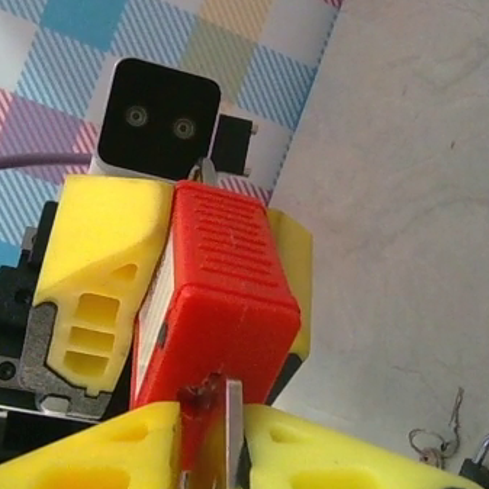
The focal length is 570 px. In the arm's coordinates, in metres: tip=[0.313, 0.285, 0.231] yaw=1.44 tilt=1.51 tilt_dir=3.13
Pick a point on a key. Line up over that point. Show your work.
Key: at (221, 467)
Spot straight below the gripper: (208, 431)
Error right in the picture ≈ 0.005 m
Error up in the picture ≈ -0.009 m
Picture right, in the arm's axes = (cos(yaw), sin(yaw)) = (cos(1.44), sin(1.44)) = (0.130, 0.991)
Picture up, in the arm's axes = (-sin(yaw), cos(yaw)) = (-0.991, 0.130)
Move = error right × picture right + error up × picture up = 0.005 × (0.130, 0.991) + (-0.009) × (-0.991, 0.130) = (0.010, 0.004) m
Goal = tip + move = (0.313, 0.285) + (0.010, 0.004) = (0.323, 0.289) m
Length of the move = √(0.010² + 0.004²) = 0.011 m
Already lined up (within 0.02 m)? 0.011 < 0.02, so yes
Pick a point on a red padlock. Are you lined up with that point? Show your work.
Red padlock: at (228, 280)
Spot straight below the gripper: (208, 431)
Error right in the picture ≈ 0.022 m
Error up in the picture ≈ 0.012 m
Picture right, in the arm's axes = (cos(yaw), sin(yaw)) = (cos(1.44), sin(1.44)) = (0.130, 0.991)
Picture up, in the arm's axes = (-sin(yaw), cos(yaw)) = (-0.991, 0.130)
Move = error right × picture right + error up × picture up = 0.022 × (0.130, 0.991) + 0.012 × (-0.991, 0.130) = (-0.009, 0.023) m
Goal = tip + move = (0.313, 0.285) + (-0.009, 0.023) = (0.304, 0.308) m
Length of the move = √((-0.009)² + 0.023²) = 0.025 m
Lined up (within 0.02 m)? 0.025 ≥ 0.02, so no
